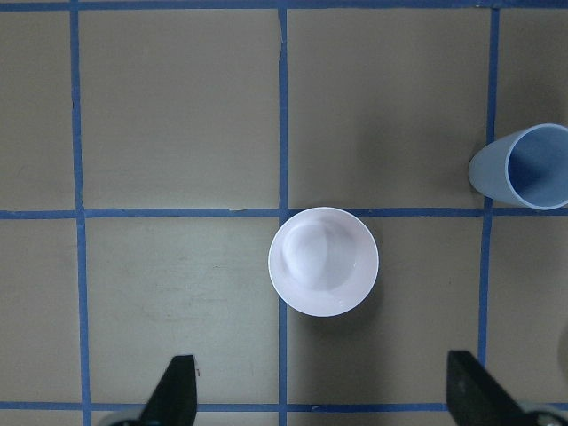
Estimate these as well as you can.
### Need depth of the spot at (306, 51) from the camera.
47.4 centimetres

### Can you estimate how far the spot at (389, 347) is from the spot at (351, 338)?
4.7 centimetres

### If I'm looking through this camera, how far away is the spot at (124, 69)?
47.7 centimetres

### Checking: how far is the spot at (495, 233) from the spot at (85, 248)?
48.9 centimetres

